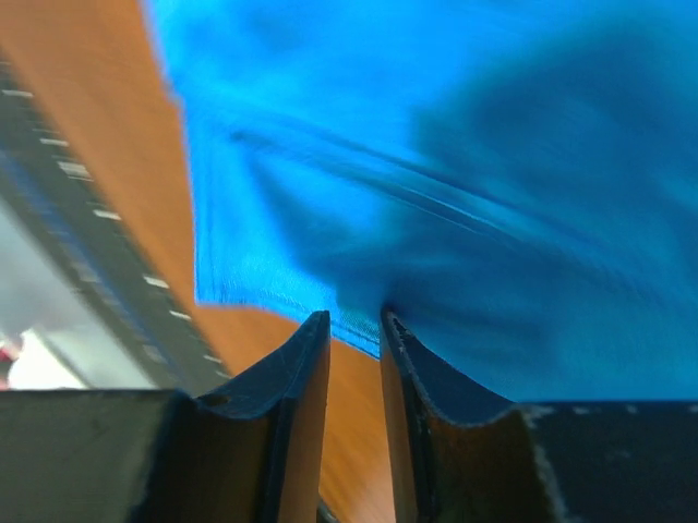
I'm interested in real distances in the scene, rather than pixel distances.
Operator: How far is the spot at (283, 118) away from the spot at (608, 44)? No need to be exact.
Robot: Roughly 81 mm.
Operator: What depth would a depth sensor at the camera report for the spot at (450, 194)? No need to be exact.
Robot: It's roughly 117 mm from the lens.
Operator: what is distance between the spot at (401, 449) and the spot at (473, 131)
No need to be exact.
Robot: They're about 75 mm apart.
